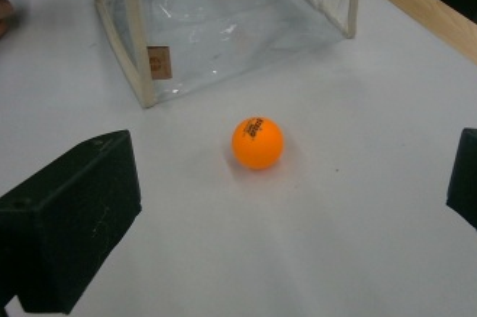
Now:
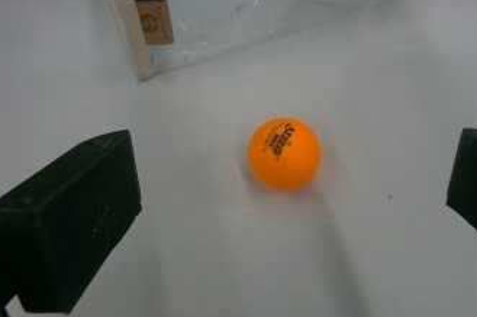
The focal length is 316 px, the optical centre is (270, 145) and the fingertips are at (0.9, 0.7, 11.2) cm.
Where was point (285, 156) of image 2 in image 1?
[259, 137]
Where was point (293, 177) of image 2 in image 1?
[265, 152]
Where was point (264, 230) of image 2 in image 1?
[247, 200]
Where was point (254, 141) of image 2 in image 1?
[235, 133]
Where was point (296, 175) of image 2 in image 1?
[267, 151]
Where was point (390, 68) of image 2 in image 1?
[329, 89]
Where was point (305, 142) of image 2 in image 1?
[271, 129]
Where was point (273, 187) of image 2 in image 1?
[251, 167]
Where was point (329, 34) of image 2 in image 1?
[283, 69]
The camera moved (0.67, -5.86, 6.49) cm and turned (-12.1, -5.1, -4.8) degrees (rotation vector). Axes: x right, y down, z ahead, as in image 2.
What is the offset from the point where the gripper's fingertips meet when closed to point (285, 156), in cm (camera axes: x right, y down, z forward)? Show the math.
In image 1: (259, 137)
Lens distortion: small
With the camera's turn undone = (259, 137) rotated by (12.1, 5.1, 4.8) degrees = (291, 69)
Disparity in y = 69 - 156 = -87 px
Pixels from centre = 69 - 145 = -76 px
Depth = (focal length * move down - pixels from centre * move ahead) / disparity = (316 * (-5.86) - (-76) * 6.49) / (-87) = (-1851.76 - (-493.24)) / (-87) = -1358.52 / (-87) = 15.6 cm
Right of the camera = (x - centre x) * depth / focal length = (285 - 270) * 15.6 / 316 = 0.7 cm
Down from the camera = (y - centre y) * depth / focal length = (156 - 145) * 15.6 / 316 = 0.5 cm
From the fingertips = (right, down, depth) - fingertips = (0.7, 0.5, 15.6) - (0.9, 0.7, 11.2) = (-0.2, -0.2, 4.4) cm
Would closing now pinch that exact spot? no
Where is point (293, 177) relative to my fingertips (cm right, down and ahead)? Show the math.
In image 1: (265, 152)
Lens distortion: small
With the camera's turn undone = (265, 152) rotated by (12.1, 5.1, 4.8) degrees = (296, 85)
Disparity in y = 85 - 177 = -92 px
Pixels from centre = 85 - 145 = -60 px
Depth = (focal length * move down - pixels from centre * move ahead) / disparity = (316 * (-5.86) - (-60) * 6.49) / (-92) = (-1851.76 - (-389.4)) / (-92) = -1462.36 / (-92) = 15.9 cm
Right of the camera = (x - centre x) * depth / focal length = (293 - 270) * 15.9 / 316 = 1.2 cm
Down from the camera = (y - centre y) * depth / focal length = (177 - 145) * 15.9 / 316 = 1.6 cm
From the fingertips = (right, down, depth) - fingertips = (1.2, 1.6, 15.9) - (0.9, 0.7, 11.2) = (0.3, 0.9, 4.7) cm
Would closing now pinch that exact spot? no
